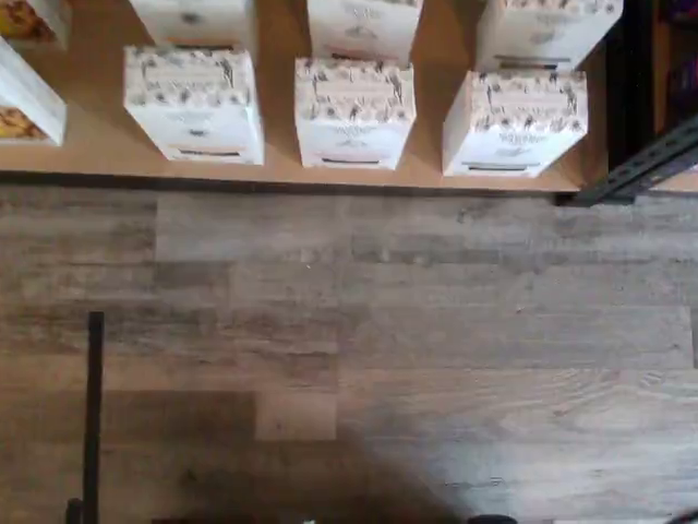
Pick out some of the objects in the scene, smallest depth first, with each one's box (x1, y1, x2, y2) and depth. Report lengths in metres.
- white food box: [124, 47, 264, 165], 0.654 m
- white food box: [296, 59, 417, 170], 0.660 m
- white food box: [443, 71, 588, 178], 0.662 m
- black metal shelf post: [557, 115, 698, 206], 0.674 m
- white food box: [308, 0, 424, 66], 0.735 m
- white food box: [476, 0, 623, 72], 0.742 m
- white food box: [0, 38, 67, 145], 0.766 m
- black metal shelf post: [557, 0, 657, 206], 0.802 m
- black rod: [82, 312, 105, 524], 0.870 m

